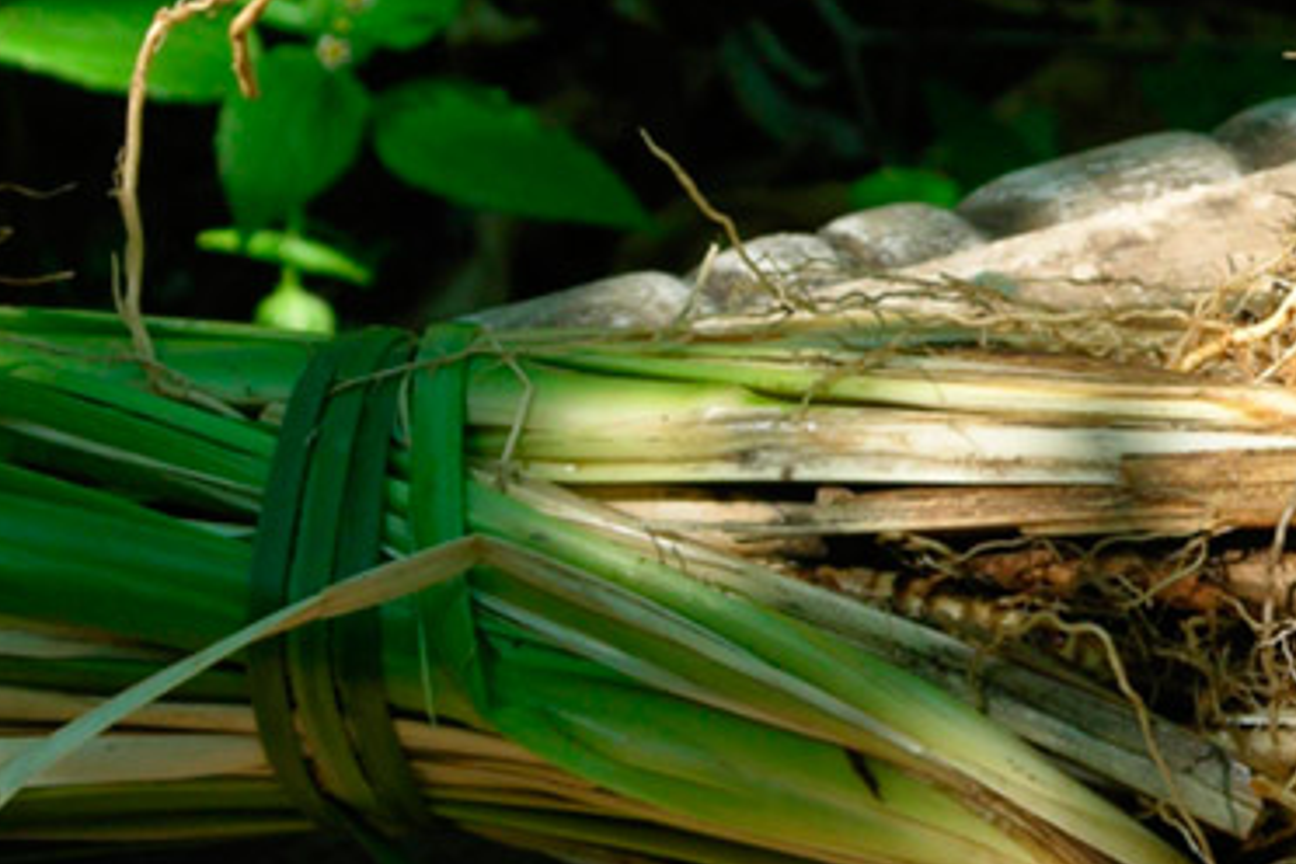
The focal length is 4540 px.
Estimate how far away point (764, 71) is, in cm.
97.3
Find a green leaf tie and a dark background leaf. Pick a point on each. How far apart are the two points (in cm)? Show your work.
Green leaf tie: pixel (350, 649), depth ≈ 55.2 cm
Dark background leaf: pixel (496, 155), depth ≈ 78.6 cm
Offset in the image plane ≈ 9.4 cm
Depth offset = 78.6 - 55.2 = 23.4 cm
Total distance = sqrt(offset in the image plane^2 + depth offset^2) = sqrt(9.4^2 + 23.4^2) = 25.2 cm
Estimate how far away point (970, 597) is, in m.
0.56
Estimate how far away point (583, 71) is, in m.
0.96
